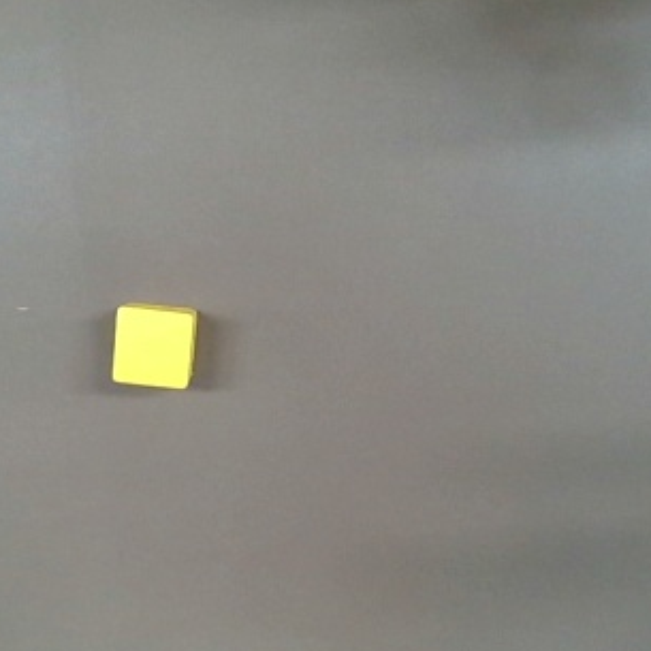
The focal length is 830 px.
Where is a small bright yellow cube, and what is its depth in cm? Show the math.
Location: (154, 334)
Edge pixels: (151, 384), (157, 306)
Size in the image = √((157 - 151)² + (384 - 306)²) = 78 px
Physical size ≈ 5.0 cm
Depth = focal length × physical size / size in the image = 830 × 5.0 / 78 = 53.2 cm
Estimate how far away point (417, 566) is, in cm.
61.1
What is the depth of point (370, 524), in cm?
60.6
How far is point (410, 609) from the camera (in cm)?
61.8
